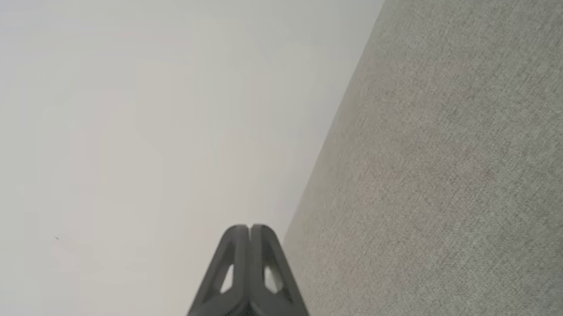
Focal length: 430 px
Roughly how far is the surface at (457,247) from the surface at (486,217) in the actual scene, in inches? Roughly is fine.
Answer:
1 in.
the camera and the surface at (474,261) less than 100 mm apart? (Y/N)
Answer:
N.
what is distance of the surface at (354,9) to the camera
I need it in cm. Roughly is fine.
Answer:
53 cm.
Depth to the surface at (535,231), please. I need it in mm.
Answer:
180 mm.
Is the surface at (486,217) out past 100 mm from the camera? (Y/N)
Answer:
Y.
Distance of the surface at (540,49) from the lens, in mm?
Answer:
193 mm.
